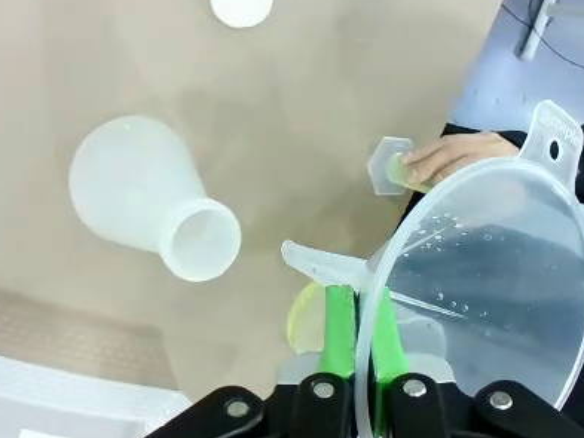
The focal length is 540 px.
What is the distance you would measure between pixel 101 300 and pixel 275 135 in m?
0.22

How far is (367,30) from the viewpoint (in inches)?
20.29

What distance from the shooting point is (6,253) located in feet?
1.30

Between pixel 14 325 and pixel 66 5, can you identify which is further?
pixel 14 325

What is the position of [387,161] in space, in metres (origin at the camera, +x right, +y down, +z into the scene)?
(0.100, -0.061, 0.558)

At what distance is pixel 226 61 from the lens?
45.1cm

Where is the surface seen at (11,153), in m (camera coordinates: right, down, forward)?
(-0.219, -0.047, 0.379)

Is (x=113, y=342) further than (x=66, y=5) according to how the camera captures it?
Yes

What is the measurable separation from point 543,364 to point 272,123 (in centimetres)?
37.1

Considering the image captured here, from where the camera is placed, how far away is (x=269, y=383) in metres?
0.58

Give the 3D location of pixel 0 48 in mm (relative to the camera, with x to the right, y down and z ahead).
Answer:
(-222, -124, 351)

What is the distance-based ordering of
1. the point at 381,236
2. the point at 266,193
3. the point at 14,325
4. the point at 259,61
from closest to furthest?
the point at 14,325, the point at 259,61, the point at 266,193, the point at 381,236

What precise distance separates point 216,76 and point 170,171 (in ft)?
0.45

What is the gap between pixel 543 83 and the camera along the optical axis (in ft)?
6.55

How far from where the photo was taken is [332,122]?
52.6 centimetres

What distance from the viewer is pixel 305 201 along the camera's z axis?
1.757 feet

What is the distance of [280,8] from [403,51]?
0.512ft

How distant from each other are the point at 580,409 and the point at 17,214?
53.7 centimetres

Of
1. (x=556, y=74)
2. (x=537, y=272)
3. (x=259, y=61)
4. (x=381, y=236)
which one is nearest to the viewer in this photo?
(x=537, y=272)

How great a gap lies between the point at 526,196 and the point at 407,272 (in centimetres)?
4.8

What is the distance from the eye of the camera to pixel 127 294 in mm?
464

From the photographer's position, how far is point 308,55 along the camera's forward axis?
1.606 feet

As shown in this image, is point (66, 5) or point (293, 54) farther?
point (293, 54)
